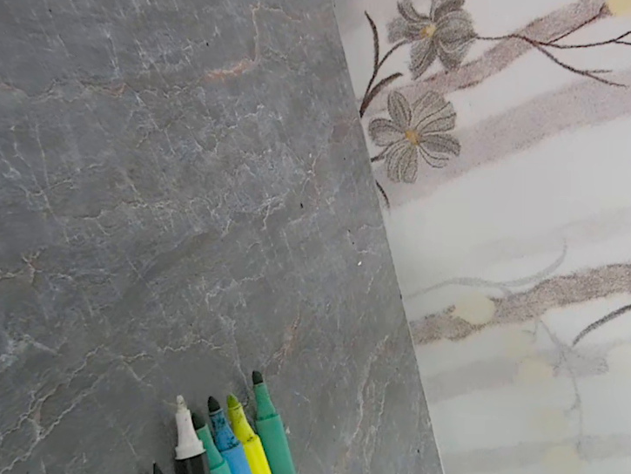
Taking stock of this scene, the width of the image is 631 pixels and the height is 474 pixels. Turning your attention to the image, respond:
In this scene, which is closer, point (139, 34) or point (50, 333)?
point (50, 333)

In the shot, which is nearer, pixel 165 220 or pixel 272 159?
pixel 165 220

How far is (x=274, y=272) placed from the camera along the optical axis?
396mm

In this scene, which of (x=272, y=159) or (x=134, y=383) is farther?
(x=272, y=159)

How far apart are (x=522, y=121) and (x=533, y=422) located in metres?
0.316

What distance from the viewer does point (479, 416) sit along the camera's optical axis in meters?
0.679

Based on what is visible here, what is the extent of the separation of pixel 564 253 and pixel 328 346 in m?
0.330

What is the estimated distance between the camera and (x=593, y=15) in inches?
24.08

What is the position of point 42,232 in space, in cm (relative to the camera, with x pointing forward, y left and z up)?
(24.1, 11.1, 0.1)

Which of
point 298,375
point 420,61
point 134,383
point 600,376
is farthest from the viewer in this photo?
point 420,61

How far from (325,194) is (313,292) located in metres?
0.096

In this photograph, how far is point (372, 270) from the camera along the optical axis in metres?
0.556

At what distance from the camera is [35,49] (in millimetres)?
264

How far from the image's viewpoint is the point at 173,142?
334mm

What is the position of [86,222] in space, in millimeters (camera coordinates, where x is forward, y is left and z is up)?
(263, 102, 5)

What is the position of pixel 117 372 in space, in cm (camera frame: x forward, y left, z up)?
(25.6, 8.7, -5.7)

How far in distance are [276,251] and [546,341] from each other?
1.266 feet

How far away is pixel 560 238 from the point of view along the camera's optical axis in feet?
2.079

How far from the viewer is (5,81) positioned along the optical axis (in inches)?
9.66

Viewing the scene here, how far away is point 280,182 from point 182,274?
142mm

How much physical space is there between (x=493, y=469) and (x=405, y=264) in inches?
9.93

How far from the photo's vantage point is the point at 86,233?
0.857ft

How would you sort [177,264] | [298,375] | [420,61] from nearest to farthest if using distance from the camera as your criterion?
[177,264] → [298,375] → [420,61]
